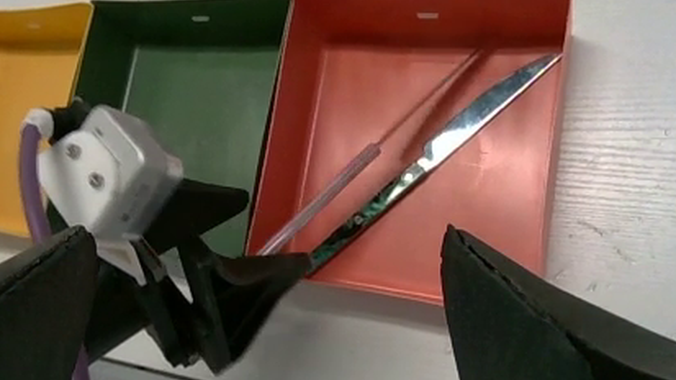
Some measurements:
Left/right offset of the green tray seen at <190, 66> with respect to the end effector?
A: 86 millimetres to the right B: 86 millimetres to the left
B
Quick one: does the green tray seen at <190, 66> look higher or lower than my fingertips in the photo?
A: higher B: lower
A
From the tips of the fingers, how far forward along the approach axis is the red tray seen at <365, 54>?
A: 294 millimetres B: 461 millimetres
A
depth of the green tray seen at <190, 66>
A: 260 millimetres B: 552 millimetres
B
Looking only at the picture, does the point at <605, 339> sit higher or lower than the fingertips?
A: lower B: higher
A
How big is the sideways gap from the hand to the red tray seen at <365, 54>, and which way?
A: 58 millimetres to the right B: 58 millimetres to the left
A
